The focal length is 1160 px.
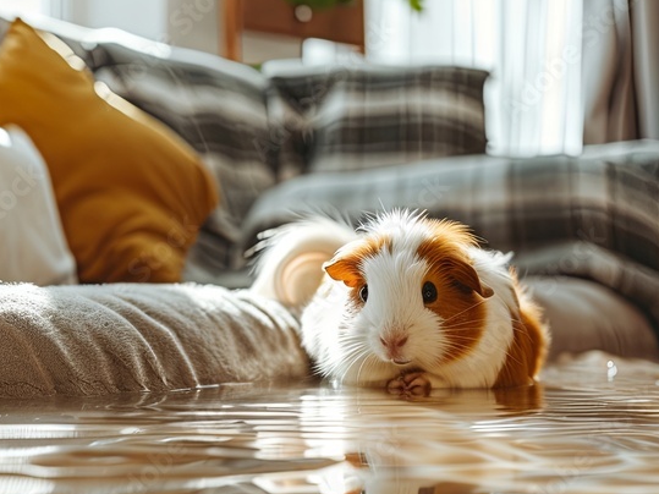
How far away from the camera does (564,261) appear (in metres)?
2.09

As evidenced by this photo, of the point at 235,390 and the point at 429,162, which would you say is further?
the point at 429,162

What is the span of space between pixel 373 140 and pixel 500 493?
6.74 ft

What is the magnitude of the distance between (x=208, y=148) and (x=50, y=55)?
0.46m

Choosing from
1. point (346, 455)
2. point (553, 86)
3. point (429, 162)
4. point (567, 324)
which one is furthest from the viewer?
point (553, 86)

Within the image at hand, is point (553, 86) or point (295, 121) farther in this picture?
point (553, 86)

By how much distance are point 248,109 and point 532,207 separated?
678 millimetres

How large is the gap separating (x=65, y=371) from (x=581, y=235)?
132cm

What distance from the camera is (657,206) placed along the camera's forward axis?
2145 millimetres

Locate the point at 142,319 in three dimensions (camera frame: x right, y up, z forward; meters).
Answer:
(-0.18, -0.07, 1.12)

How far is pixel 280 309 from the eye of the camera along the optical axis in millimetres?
1361

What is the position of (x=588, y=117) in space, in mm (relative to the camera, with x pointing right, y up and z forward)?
(905, 451, 4181)

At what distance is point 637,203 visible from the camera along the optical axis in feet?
7.01

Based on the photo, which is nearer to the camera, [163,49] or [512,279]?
[512,279]

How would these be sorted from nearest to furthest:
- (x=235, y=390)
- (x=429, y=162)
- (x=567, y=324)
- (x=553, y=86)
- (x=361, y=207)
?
1. (x=235, y=390)
2. (x=567, y=324)
3. (x=361, y=207)
4. (x=429, y=162)
5. (x=553, y=86)

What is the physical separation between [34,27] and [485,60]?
2554 millimetres

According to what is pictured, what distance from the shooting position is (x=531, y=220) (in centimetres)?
215

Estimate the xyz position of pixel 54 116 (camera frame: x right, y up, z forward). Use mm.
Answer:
(-452, 214, 1892)

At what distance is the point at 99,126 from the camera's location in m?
1.92

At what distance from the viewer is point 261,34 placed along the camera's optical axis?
3.61 meters

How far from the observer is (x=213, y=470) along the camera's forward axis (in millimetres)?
626

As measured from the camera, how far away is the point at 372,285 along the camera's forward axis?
3.75ft

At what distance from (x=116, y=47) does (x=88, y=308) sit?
130 cm
